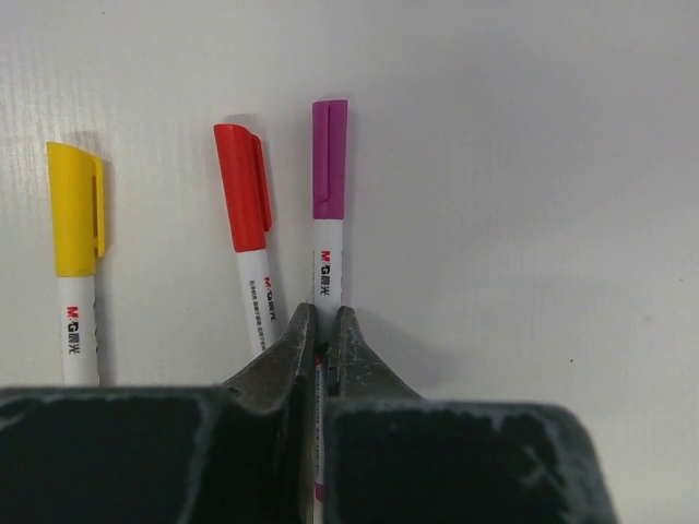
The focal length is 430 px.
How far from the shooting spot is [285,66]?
0.146m

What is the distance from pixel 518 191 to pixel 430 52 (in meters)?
0.060

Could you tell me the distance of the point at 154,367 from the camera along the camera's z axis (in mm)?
145

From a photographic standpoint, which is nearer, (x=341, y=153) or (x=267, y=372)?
(x=267, y=372)

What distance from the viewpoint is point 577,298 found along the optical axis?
0.547ft

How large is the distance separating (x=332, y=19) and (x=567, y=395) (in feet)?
0.548

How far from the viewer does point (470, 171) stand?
0.517 feet

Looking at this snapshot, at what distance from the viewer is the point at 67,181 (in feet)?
0.428

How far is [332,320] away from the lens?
5.63 inches

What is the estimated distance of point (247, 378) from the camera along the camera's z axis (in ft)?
0.281

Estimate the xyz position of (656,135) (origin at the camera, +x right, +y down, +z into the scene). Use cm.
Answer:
(12.3, -5.1, 16.8)

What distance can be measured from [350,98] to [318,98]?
0.037 ft

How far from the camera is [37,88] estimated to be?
135mm

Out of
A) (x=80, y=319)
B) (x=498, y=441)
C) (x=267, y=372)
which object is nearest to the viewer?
(x=498, y=441)

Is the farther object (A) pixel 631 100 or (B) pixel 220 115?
(A) pixel 631 100

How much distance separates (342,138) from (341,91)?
0.022 m

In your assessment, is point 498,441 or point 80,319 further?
point 80,319

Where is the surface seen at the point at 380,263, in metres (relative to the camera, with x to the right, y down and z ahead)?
(0.012, 0.000, 0.155)

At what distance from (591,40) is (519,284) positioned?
9.7 cm

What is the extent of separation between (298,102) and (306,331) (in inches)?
3.13

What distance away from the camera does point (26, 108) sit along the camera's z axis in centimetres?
13.5

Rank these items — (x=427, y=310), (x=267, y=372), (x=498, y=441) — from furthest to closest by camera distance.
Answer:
1. (x=427, y=310)
2. (x=267, y=372)
3. (x=498, y=441)

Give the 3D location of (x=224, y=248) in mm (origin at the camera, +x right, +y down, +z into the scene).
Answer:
(-42, -6, 147)
